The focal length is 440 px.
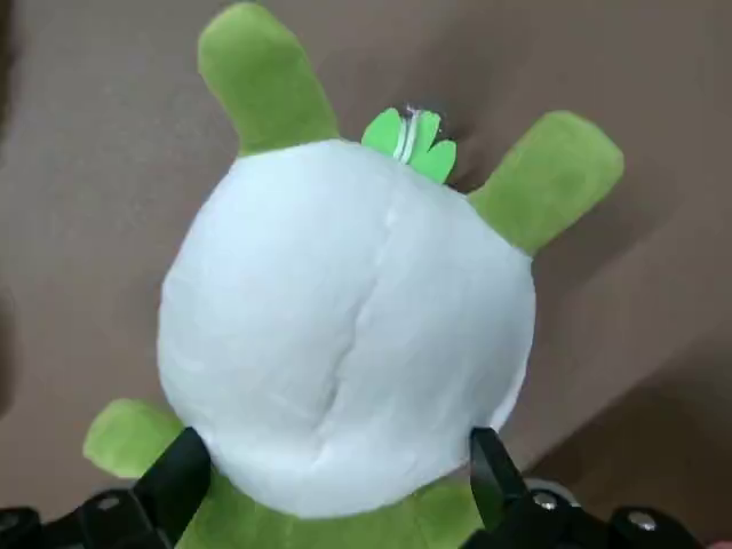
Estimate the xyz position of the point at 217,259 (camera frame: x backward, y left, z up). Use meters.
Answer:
(-0.125, 0.042, 0.005)

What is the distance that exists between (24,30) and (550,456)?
1.076 feet

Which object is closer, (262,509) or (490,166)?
(262,509)

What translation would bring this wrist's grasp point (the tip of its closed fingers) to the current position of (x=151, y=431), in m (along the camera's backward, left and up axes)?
(-0.004, 0.070, -0.002)

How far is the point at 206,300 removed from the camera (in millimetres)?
125

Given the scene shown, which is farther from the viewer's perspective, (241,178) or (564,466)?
(564,466)

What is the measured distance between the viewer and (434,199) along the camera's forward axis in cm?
13.4

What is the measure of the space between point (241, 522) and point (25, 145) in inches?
8.14

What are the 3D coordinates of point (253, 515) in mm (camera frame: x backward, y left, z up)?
(-139, 36, -75)

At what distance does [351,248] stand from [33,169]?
192 mm

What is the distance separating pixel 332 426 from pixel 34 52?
9.08 inches

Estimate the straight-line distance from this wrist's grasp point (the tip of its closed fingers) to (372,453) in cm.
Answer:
2.8

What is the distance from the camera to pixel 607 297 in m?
0.209

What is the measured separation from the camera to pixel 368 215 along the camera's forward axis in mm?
124

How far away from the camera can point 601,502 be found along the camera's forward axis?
0.215 m

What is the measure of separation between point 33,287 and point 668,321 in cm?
31.1

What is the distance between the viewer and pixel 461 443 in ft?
0.455

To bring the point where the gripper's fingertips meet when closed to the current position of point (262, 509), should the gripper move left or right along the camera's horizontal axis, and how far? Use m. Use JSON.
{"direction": "left", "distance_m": 0.025}

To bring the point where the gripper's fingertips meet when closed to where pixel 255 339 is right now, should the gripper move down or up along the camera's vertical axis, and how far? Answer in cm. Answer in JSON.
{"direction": "up", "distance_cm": 3.7}

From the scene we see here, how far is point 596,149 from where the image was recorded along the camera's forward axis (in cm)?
12.7

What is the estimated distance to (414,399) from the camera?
0.422 ft

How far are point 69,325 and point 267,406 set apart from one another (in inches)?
6.09

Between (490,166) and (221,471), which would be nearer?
(221,471)

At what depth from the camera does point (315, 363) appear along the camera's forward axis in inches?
4.80

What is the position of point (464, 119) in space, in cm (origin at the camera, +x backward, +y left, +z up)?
(-20.6, -4.5, 7.3)
